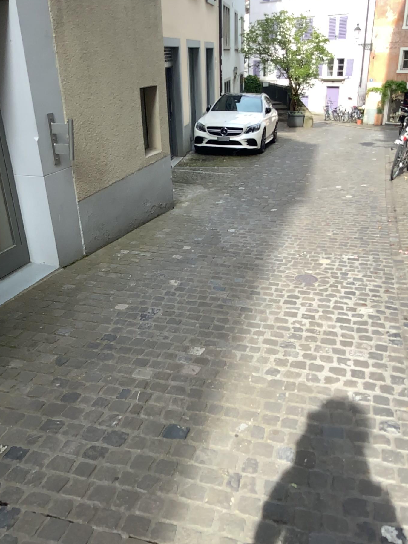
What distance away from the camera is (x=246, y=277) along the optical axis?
3.99 m

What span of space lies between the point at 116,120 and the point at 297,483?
12.7 ft

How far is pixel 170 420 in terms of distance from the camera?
7.59ft

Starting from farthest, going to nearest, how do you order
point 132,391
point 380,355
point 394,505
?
1. point 380,355
2. point 132,391
3. point 394,505

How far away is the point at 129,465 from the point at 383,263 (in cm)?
304

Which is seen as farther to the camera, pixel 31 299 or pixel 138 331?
pixel 31 299

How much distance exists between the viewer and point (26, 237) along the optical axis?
3.98 metres

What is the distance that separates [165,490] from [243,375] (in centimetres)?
89

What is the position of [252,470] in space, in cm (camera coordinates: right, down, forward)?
(21, 84, 202)

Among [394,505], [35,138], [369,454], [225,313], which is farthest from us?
[35,138]

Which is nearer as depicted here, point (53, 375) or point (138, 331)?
point (53, 375)

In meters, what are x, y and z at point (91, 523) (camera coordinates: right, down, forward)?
(-0.42, 0.93, 1.77)

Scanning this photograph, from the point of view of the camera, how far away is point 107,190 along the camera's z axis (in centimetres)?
472

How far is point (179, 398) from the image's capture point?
248cm

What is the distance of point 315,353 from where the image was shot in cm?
287

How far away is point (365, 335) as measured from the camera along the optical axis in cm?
307

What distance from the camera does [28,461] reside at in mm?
2057

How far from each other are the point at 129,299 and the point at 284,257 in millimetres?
1587

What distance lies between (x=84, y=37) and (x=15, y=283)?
218cm

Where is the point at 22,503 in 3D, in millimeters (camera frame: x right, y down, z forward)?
(-705, 898, 1853)

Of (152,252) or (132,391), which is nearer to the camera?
(132,391)

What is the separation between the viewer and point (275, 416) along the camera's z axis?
7.68 ft

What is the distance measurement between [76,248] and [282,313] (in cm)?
204
